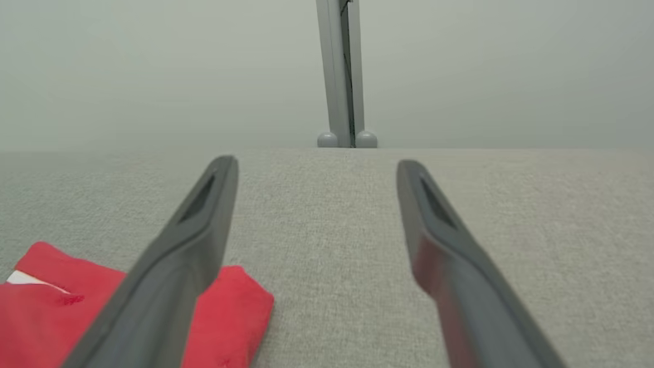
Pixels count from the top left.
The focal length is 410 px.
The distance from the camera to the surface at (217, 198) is 91 millimetres.
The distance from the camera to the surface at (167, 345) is 67 millimetres.
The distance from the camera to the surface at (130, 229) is 330 millimetres.
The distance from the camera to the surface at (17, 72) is 792 millimetres.
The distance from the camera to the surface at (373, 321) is 237 millimetres.
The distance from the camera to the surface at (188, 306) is 77 millimetres.
